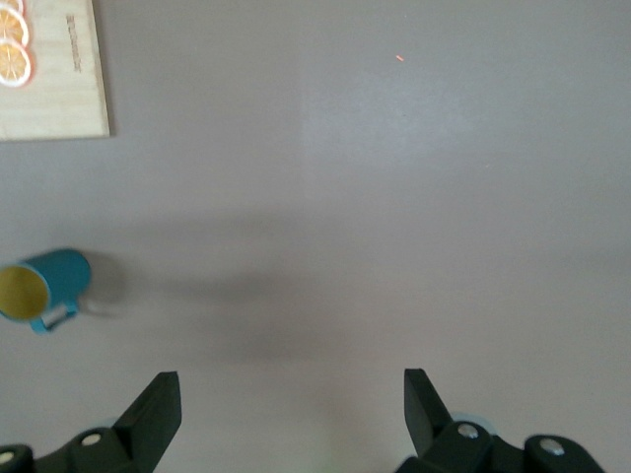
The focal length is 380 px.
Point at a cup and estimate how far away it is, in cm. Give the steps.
Pixel: (32, 288)
Opposite edges: (45, 252), (45, 332)
Apparent span = 332 - 252 = 80 px
Actual span ≈ 11.8 cm
Distance from the camera = focal length · actual span / apparent span = 380 · 11.8 / 80 = 56.0 cm
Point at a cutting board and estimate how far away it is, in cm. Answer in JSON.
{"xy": [60, 103], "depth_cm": 51.1}
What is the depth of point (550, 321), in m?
0.583
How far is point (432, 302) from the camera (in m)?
0.580
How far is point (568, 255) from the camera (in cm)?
56.2
